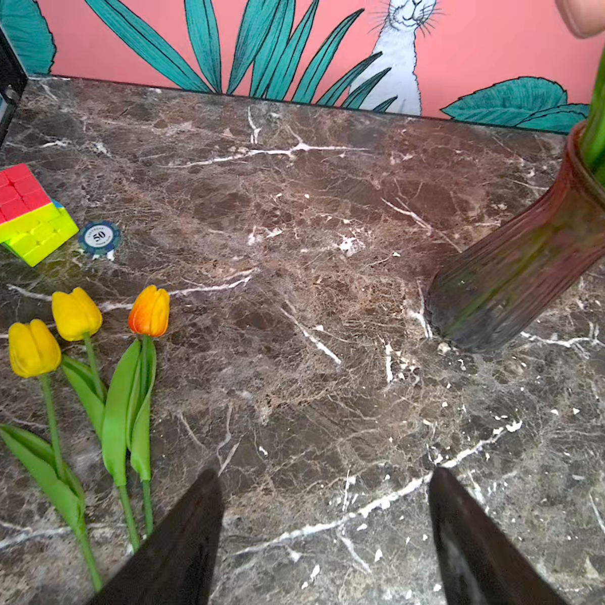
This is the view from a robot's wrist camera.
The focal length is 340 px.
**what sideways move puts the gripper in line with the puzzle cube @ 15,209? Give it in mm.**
left 271

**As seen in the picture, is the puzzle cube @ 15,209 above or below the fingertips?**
above

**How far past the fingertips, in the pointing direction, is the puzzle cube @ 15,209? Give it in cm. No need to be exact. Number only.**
24

